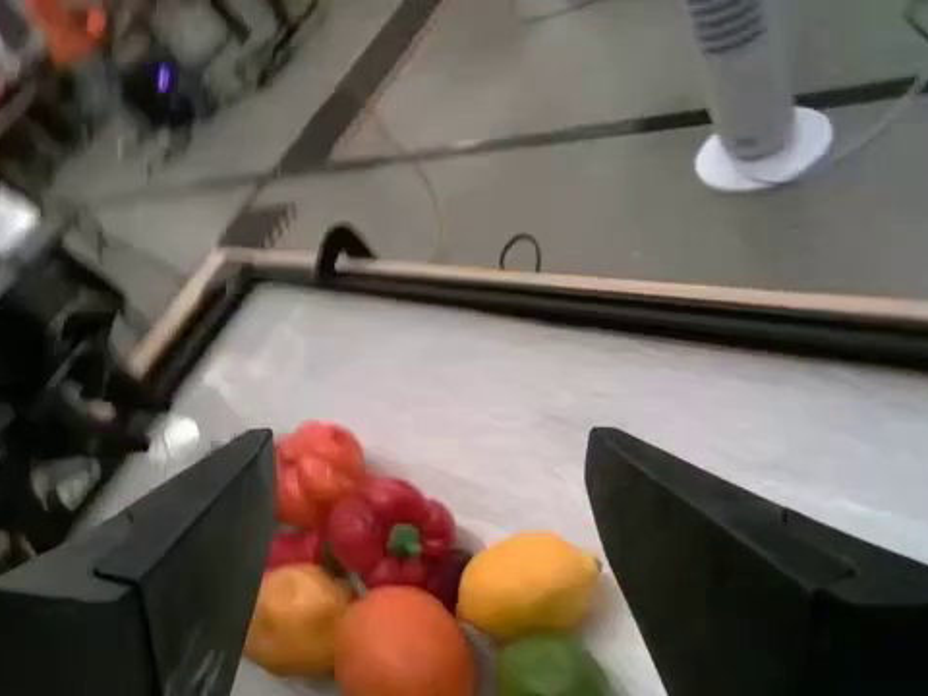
(1) If you nudge a selection box from the red bell pepper at (x=389, y=532) to the yellow lemon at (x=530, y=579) on this image using arrow keys, do you press right or left?
Solution: Right.
(2) Held up as a printed transparency and seen from its reverse side, which side of the yellow lemon would the red bell pepper at (x=389, y=532) be on, right or left?
Solution: Right.
